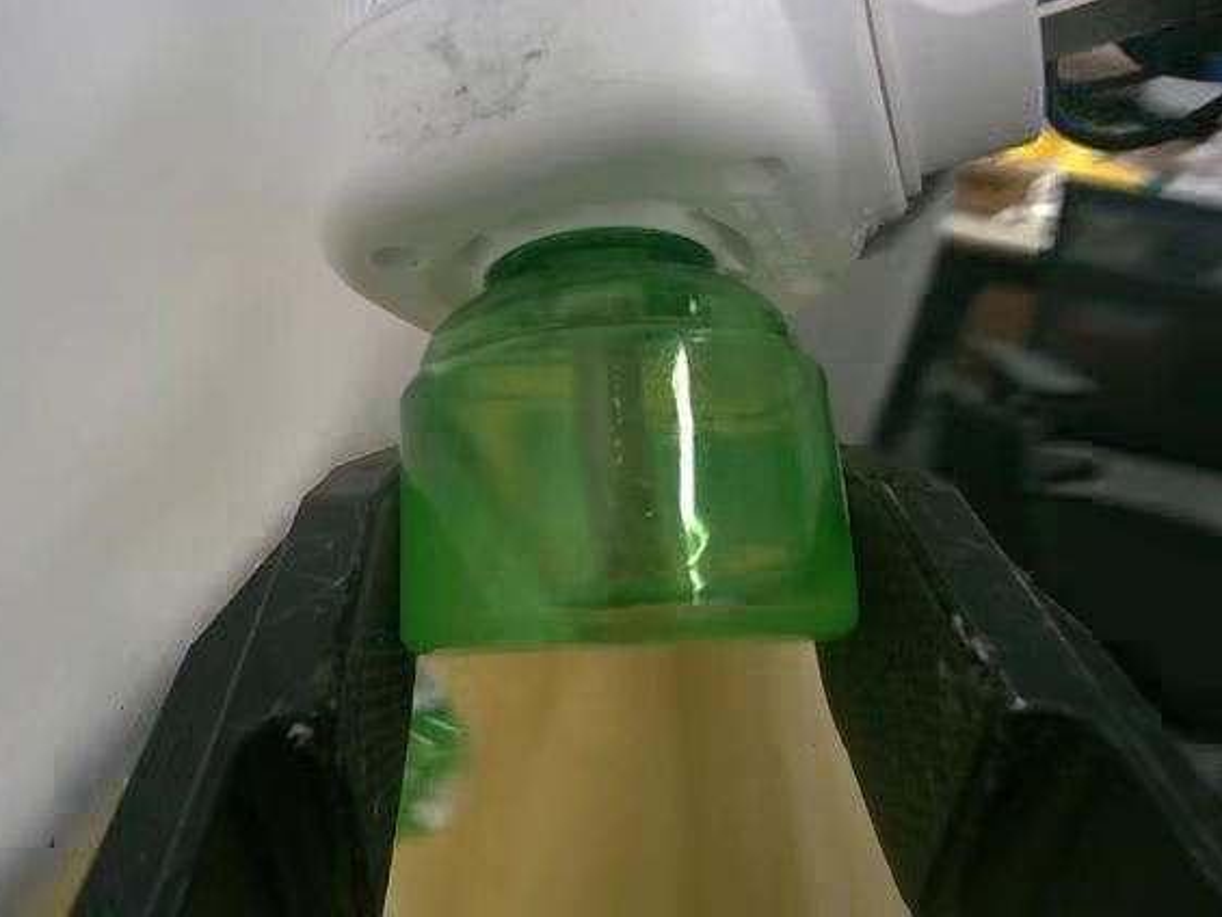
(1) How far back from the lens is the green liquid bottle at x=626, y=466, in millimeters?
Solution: About 66mm
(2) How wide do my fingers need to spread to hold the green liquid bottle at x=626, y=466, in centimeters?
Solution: About 3.8cm
